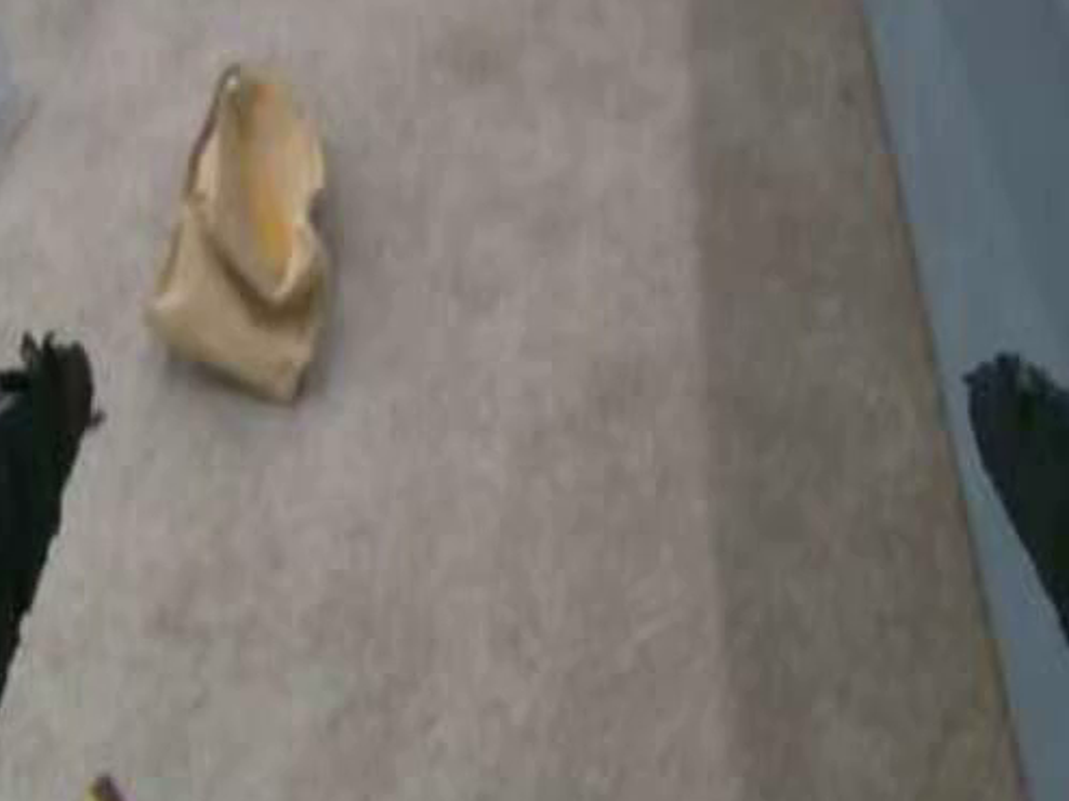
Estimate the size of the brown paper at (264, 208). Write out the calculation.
Actual size ≈ 15.1 cm
Edge pixels: (219, 370), (295, 101)
Size in pixels = sqrt((295 - 219)^2 + (370 - 101)^2) = 280 px
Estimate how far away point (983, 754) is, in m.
0.394
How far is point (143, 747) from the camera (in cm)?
41.5
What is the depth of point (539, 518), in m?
0.472
